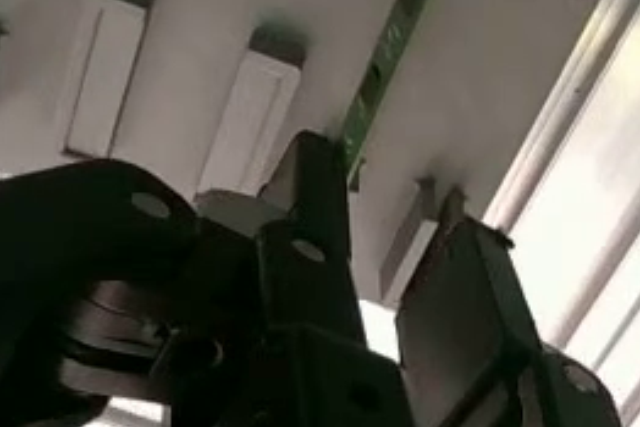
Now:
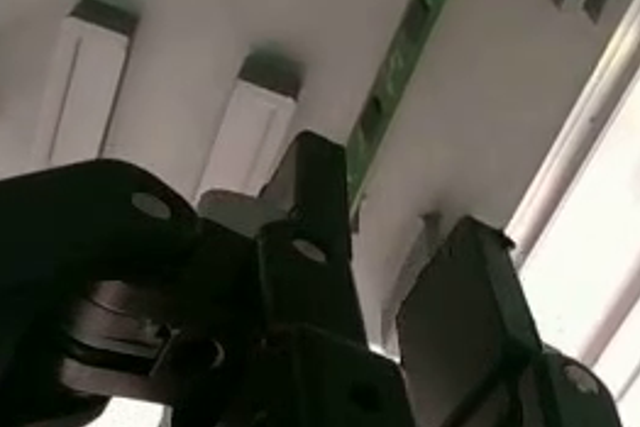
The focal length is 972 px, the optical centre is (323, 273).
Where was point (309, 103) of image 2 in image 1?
[312, 73]
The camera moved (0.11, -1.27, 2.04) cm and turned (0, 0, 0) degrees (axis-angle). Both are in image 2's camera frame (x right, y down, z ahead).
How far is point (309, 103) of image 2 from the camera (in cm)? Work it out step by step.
Match in image 1: (312, 73)
Lens distortion: small
Without the rotation = (312, 73) rotated by (0, 0, 0) degrees = (312, 73)
Parallax in y = 73 - 103 = -30 px
Pixels from centre = 73 - 273 = -200 px
Depth = (focal length * move down - pixels from centre * move ahead) / parallax = (972 * (-1.27) - (-200) * 2.04) / (-30) = (-1234.44 - (-408)) / (-30) = -826.44 / (-30) = 27.5 cm
